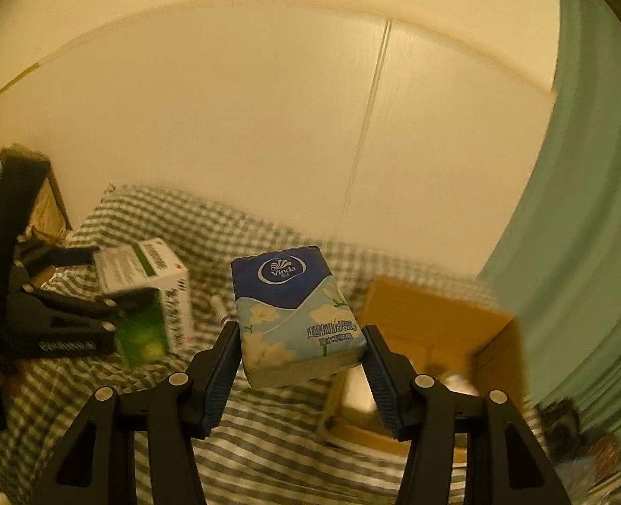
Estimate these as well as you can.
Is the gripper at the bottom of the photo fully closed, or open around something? Open around an object
Which one is more in the foreground, the spot at (222, 298) or the blue Vinda tissue pack at (293, 311)? The blue Vinda tissue pack at (293, 311)
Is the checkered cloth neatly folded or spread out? Spread out, with wrinkles
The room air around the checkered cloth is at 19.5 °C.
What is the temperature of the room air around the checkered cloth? The room air around the checkered cloth is at 19.5 °C.
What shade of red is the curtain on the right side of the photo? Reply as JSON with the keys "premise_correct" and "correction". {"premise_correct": false, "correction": "The curtain is blue-green, not red."}
What is the depth separation between the spot at (305, 272) and the spot at (407, 66), the farther of the two? 169 millimetres
What's the camera's distance to the open cardboard box at (436, 320)? 304 millimetres
